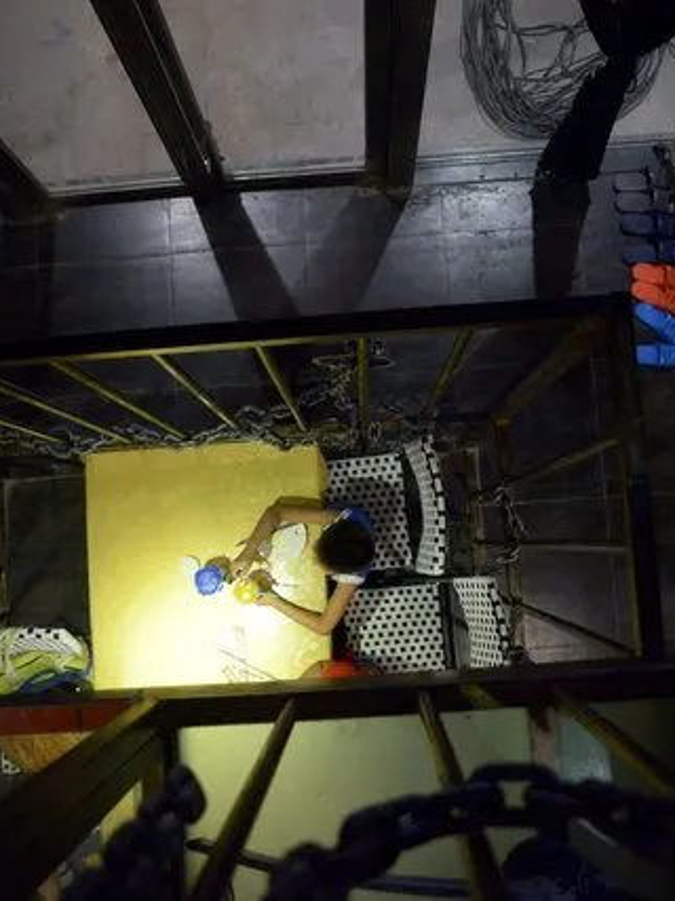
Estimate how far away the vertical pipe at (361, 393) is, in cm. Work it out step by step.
Edge pixels: (362, 337), (362, 450)
Actual span ~ 29.3 cm
Span in pixels = 450 - 337 = 113 px
Focal length ~ 720 px
Depth = focal length * actual span / span in pixels = 720 * 29.3 / 113 = 186.7 cm
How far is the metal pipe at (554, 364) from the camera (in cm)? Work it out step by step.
Edge pixels: (497, 423), (601, 319)
Actual span ~ 34.4 cm
Span in pixels = sqrt((601 - 497)**2 + (423 - 319)**2) = 147 px
Depth = focal length * actual span / span in pixels = 720 * 34.4 / 147 = 168.5 cm
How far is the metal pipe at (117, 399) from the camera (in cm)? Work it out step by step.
Edge pixels: (52, 360), (183, 438)
Actual span ~ 37.5 cm
Span in pixels = sqrt((183 - 52)**2 + (438 - 360)**2) = 152 px
Depth = focal length * actual span / span in pixels = 720 * 37.5 / 152 = 177.6 cm
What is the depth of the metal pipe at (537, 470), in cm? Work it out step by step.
Edge pixels: (471, 499), (617, 441)
Actual span ~ 42.6 cm
Span in pixels = sqrt((617 - 471)**2 + (499 - 441)**2) = 157 px
Depth = focal length * actual span / span in pixels = 720 * 42.6 / 157 = 195.4 cm
